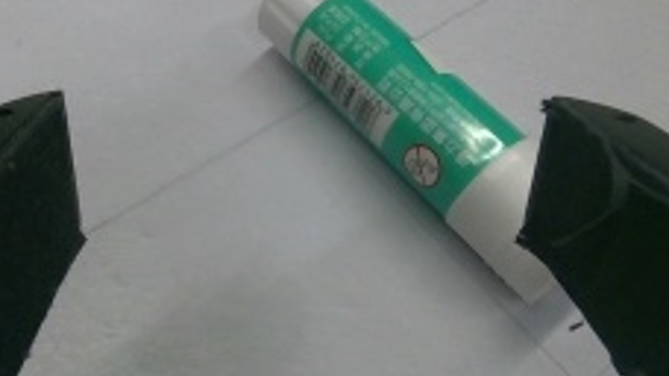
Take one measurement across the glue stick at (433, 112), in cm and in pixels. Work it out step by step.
Actual size ≈ 2.4 cm
Edges: (386, 160), (463, 83)
Apparent size = √((463 − 386)² + (160 − 83)²) = 109 px
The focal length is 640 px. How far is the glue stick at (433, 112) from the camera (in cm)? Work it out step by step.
Distance = focal length × actual size / apparent size = 640 × 2.4 / 109 = 14.1 cm
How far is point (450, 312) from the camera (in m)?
0.14
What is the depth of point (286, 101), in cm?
16.7
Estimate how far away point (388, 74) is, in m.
0.14
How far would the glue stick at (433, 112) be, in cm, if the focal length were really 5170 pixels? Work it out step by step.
Distance = focal length × actual size / apparent size = 5170 × 2.4 / 109 = 113.8 cm
